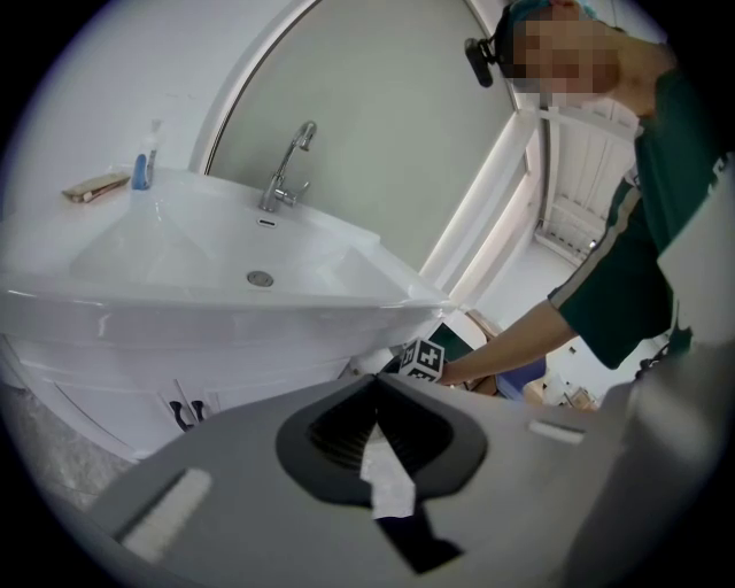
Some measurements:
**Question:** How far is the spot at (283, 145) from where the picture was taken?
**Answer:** 472 millimetres

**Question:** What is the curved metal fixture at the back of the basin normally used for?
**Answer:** Running water for washing

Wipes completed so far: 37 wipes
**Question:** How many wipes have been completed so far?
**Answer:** So far, 37 wipes have been completed.

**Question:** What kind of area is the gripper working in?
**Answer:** A washroom-style sink area

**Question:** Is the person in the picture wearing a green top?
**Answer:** Yes, a dark green one

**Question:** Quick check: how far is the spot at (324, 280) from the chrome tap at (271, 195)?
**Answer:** 300 millimetres

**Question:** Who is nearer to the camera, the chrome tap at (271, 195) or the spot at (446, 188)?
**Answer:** the chrome tap at (271, 195)

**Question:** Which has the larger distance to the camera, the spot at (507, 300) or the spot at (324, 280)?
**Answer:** the spot at (507, 300)

